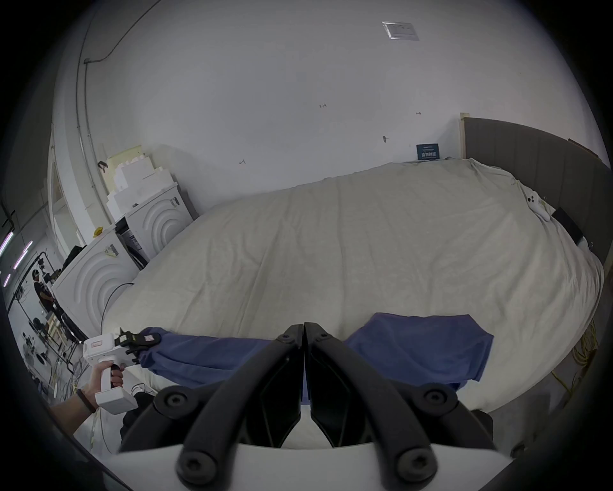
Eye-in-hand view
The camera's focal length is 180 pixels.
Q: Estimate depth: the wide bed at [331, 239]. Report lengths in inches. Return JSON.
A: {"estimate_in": 19.9}
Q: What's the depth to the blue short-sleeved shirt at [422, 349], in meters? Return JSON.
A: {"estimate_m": 0.198}
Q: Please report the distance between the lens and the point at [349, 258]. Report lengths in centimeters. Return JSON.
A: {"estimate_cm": 42.5}
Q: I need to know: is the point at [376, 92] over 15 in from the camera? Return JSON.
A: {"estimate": true}
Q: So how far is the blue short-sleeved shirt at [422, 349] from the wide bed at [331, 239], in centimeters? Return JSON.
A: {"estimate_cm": 36.1}
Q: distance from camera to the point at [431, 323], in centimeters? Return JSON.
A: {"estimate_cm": 23.0}
